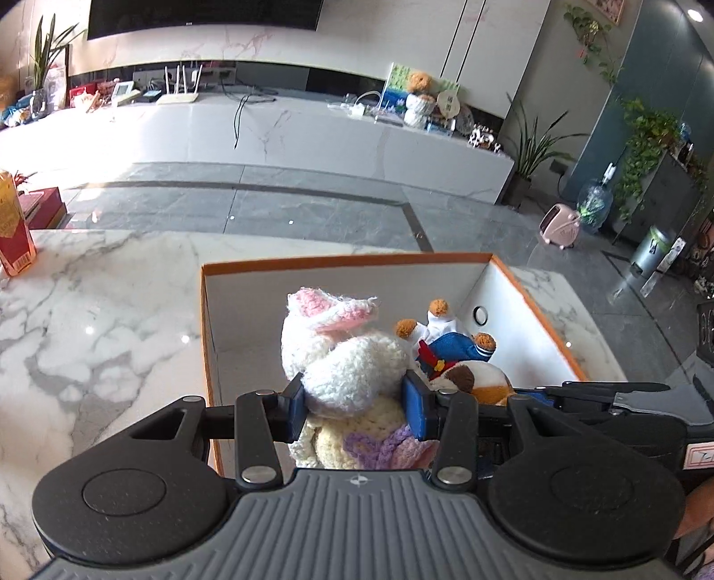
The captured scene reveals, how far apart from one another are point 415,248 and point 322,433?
115.8 cm

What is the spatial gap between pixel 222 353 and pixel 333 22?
5.187ft

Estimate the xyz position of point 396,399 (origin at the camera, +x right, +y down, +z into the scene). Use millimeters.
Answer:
(16, 41, 131)

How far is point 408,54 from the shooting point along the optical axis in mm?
1300

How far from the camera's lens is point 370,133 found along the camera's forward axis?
1399 mm

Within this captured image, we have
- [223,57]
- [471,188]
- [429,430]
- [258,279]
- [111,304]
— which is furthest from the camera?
[471,188]

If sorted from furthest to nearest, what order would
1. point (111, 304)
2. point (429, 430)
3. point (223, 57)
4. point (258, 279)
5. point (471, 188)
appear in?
point (471, 188)
point (223, 57)
point (111, 304)
point (258, 279)
point (429, 430)

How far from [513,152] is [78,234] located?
202.6 centimetres

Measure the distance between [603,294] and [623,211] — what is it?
1057mm

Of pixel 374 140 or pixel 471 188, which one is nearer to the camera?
pixel 374 140

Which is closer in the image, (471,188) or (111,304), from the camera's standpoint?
(111,304)

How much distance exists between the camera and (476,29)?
1193 mm

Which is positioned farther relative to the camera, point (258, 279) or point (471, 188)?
point (471, 188)

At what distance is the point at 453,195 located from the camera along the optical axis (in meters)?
1.684

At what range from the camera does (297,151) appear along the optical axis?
1415 mm

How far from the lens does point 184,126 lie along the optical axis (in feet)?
3.957

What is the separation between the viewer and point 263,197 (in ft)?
4.095

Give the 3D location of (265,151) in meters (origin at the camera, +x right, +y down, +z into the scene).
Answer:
(-0.427, -0.675, 1.386)

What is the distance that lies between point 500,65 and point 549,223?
91.7 centimetres

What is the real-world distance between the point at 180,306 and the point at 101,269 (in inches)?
5.47

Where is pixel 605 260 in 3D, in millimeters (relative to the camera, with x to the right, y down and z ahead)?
(1656, -258, 1771)

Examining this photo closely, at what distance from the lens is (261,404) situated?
9.4cm

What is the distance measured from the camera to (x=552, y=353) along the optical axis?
264mm
